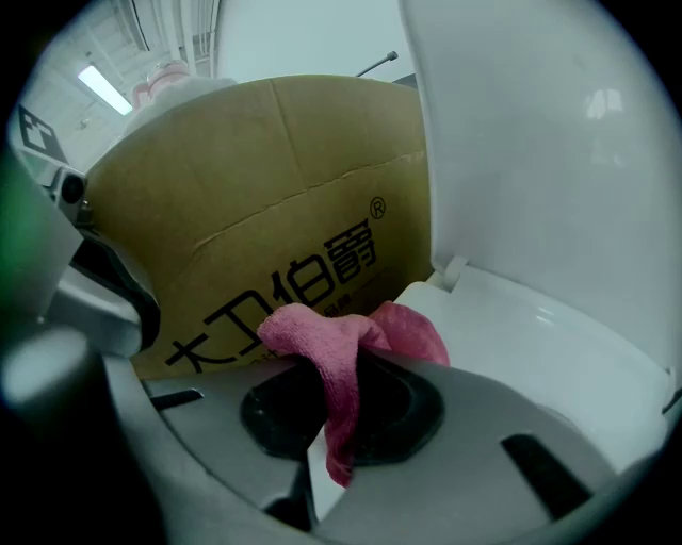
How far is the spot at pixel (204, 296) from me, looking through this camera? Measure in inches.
Roughly 5.5 inches.

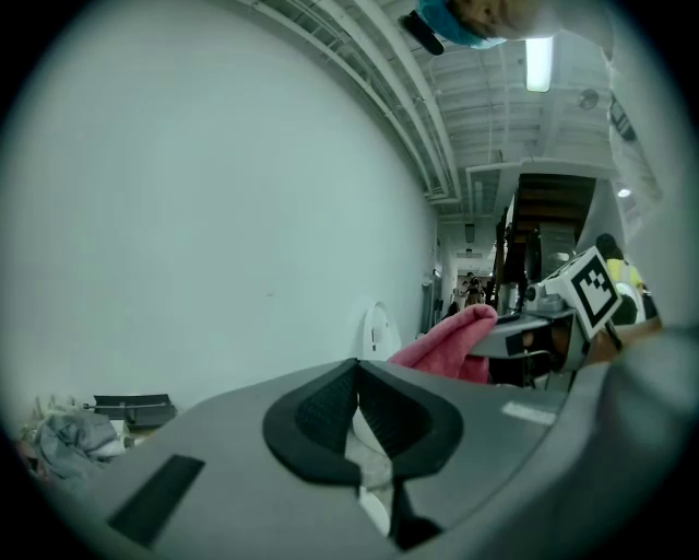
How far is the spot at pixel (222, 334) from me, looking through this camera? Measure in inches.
Roughly 18.8 inches.

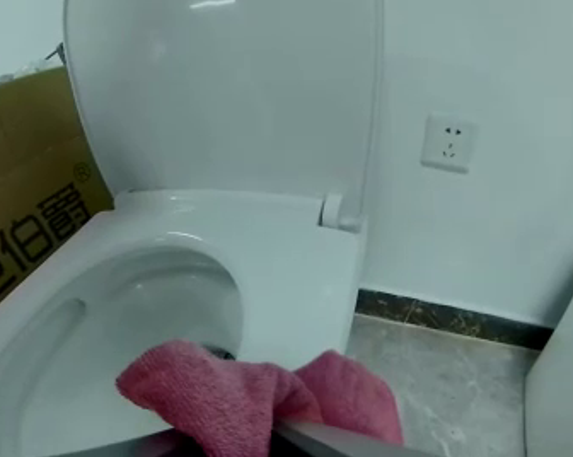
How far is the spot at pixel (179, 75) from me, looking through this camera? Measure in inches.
Roughly 9.7 inches.

